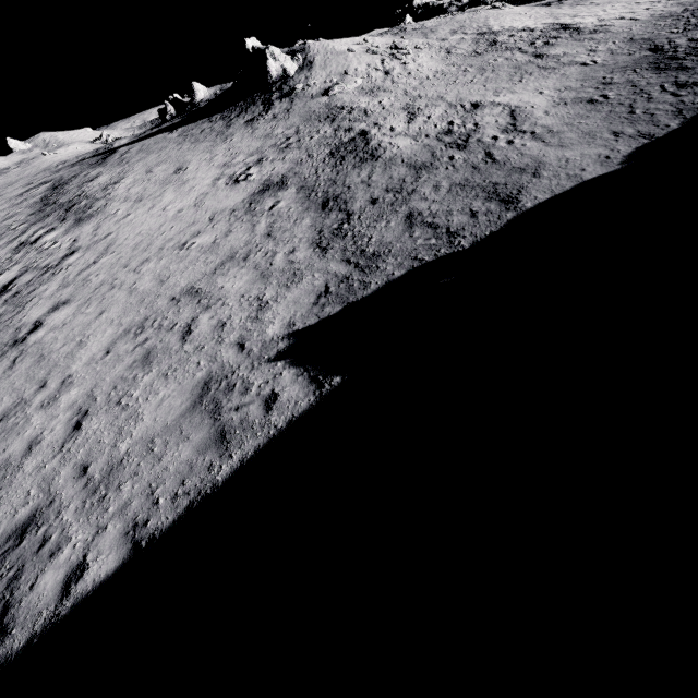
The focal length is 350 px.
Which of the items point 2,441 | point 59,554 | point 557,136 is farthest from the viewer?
point 557,136

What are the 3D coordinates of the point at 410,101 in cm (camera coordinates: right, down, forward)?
(372, -1492, 2108)

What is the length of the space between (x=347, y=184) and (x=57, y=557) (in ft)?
47.8

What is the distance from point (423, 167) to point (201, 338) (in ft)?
36.5

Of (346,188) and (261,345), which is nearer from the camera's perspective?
(261,345)

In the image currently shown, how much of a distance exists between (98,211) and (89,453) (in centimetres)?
1710

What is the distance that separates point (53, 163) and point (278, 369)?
46.5 meters

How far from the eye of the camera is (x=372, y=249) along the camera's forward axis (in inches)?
426

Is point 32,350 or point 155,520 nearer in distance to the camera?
point 155,520

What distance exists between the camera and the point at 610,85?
600 inches

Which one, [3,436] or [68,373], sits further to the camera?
[68,373]

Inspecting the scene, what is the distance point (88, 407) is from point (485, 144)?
16.6m

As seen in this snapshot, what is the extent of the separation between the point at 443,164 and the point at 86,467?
49.7 feet

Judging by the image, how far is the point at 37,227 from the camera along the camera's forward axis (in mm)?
19234

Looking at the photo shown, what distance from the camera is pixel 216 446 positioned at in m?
6.79

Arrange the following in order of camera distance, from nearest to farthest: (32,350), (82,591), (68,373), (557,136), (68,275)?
(82,591)
(68,373)
(32,350)
(557,136)
(68,275)

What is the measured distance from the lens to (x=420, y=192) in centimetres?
1275

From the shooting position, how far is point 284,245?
12273mm

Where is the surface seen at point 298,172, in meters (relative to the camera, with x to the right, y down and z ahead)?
(-2.46, -8.55, 16.94)

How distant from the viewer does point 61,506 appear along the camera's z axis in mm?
6734

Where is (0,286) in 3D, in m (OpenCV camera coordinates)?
(-14.88, -2.68, 14.91)

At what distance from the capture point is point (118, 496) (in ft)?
21.5

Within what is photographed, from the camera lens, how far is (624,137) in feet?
37.1
